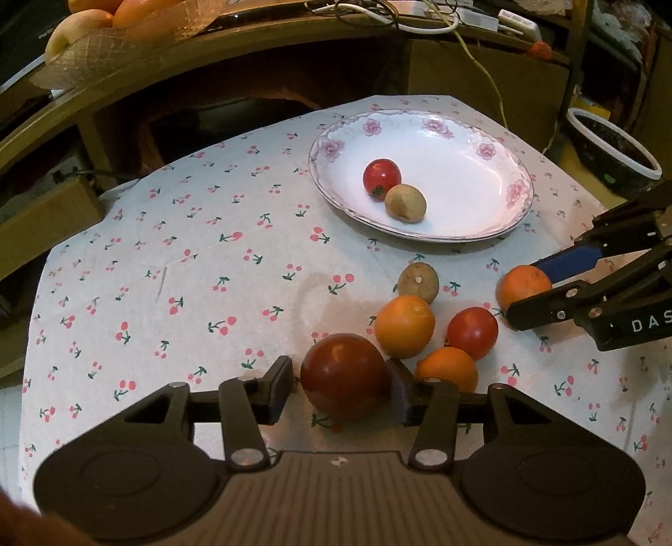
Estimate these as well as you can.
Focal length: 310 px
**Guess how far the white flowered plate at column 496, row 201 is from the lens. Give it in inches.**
9.0 in

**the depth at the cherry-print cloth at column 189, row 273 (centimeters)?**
21.0 cm

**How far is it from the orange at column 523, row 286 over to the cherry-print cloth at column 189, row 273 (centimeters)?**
22.5 cm

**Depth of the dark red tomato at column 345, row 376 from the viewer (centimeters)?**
13.0 cm

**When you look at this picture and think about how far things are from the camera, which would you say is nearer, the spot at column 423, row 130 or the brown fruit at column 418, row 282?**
the brown fruit at column 418, row 282

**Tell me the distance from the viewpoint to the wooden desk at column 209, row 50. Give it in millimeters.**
218 mm

